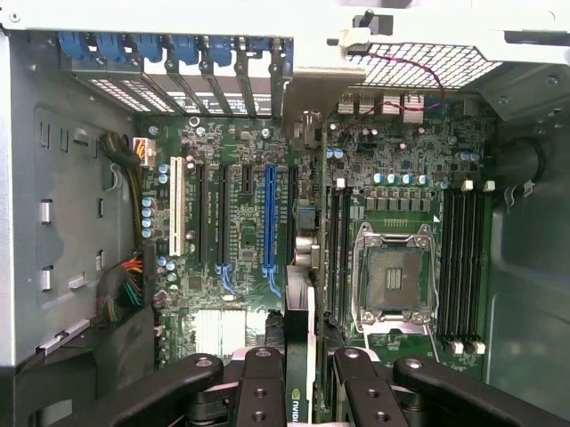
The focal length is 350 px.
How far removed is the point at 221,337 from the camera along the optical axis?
1.045 ft

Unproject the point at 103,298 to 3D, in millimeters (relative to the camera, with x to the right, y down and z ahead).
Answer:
(-129, 58, 249)

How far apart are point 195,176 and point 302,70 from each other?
0.175m

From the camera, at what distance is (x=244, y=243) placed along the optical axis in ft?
1.043

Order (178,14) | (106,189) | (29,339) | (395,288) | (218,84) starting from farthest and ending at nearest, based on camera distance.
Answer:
1. (395,288)
2. (106,189)
3. (218,84)
4. (29,339)
5. (178,14)

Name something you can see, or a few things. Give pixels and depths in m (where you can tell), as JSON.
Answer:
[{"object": "gpu", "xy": [300, 355]}, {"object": "blue bracket clips", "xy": [178, 49], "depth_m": 0.190}, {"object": "empty CPU socket", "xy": [391, 276], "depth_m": 0.322}]

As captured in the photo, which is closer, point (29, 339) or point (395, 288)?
point (29, 339)

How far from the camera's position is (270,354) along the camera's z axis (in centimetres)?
10.5

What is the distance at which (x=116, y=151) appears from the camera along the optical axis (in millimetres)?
249

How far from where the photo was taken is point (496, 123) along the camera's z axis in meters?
0.319

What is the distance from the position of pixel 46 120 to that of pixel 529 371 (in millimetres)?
378

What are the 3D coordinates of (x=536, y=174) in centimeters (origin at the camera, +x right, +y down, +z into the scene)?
(19.5, -3.3, 26.8)

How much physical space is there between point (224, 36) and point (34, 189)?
12.8 cm

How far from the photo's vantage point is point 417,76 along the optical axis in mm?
246

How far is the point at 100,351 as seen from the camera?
210 mm

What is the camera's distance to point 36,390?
0.180 m

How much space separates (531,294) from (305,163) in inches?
8.32

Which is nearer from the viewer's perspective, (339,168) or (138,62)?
(138,62)
